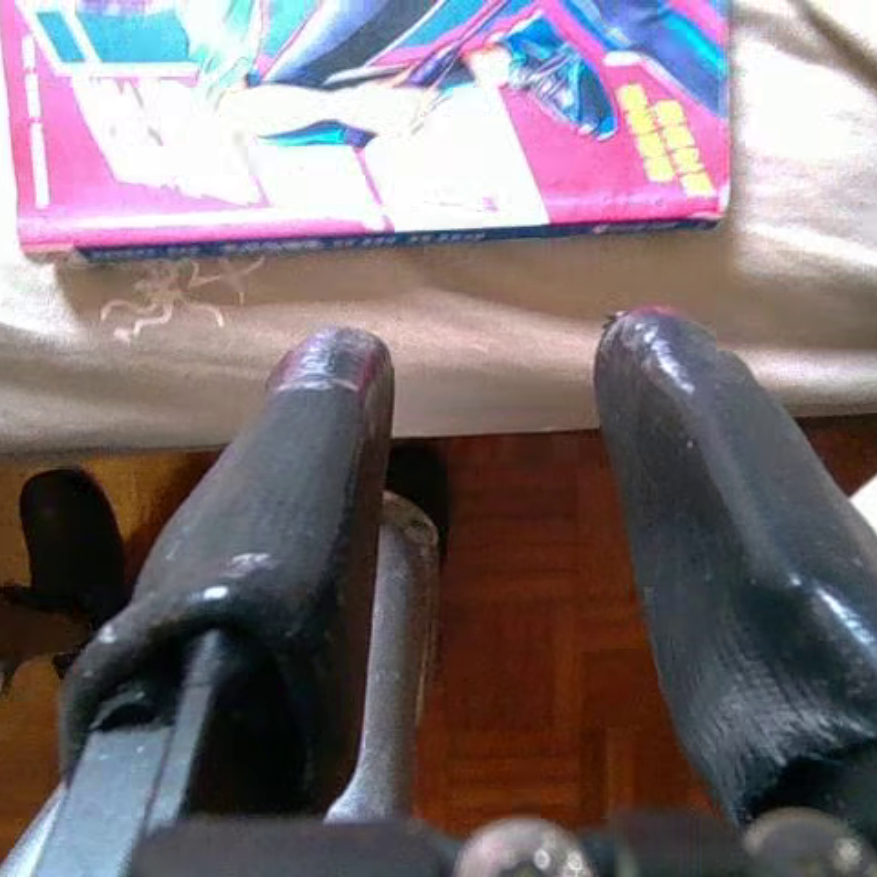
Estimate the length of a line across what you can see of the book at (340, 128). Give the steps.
Real span ≈ 21.1 cm
Edges: (10, 128), (728, 128)
Apparent span = 728 − 10 = 718 px
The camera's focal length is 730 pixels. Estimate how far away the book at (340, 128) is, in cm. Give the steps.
Distance from the camera = focal length × real span ÷ apparent span = 730 × 21.1 ÷ 718 = 21.5 cm
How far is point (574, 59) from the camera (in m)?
0.208
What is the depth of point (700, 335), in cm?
8.4
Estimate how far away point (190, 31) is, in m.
0.213
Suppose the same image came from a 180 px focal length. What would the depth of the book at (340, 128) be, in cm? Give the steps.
Distance from the camera = focal length × real span ÷ apparent span = 180 × 21.1 ÷ 718 = 5.3 cm
